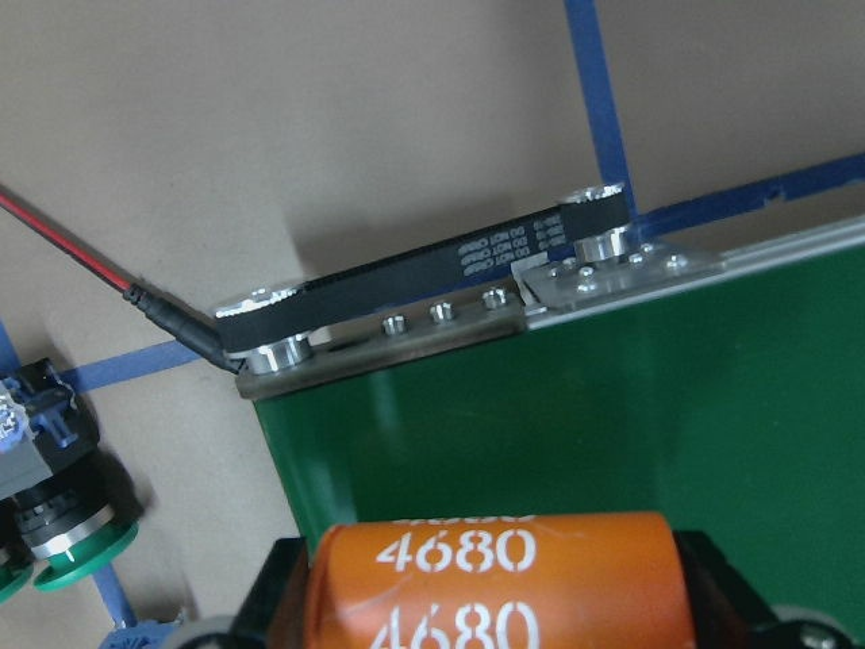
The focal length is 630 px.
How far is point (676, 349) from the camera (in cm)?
16.7
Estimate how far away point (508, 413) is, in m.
0.171
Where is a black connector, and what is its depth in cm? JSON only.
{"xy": [191, 331], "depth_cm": 23.3}
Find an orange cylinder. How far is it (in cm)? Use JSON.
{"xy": [530, 582], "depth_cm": 12.6}
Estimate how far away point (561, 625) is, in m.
0.122
